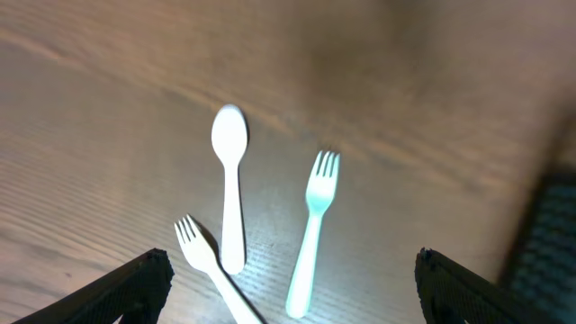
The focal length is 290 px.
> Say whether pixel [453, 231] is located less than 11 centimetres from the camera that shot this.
No.
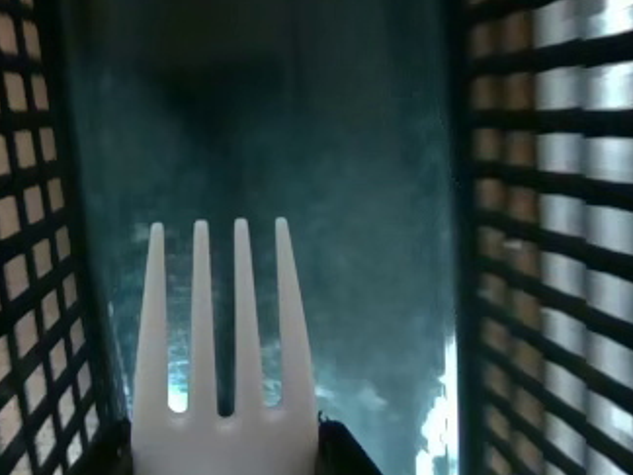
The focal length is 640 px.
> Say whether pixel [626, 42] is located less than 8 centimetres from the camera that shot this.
No.
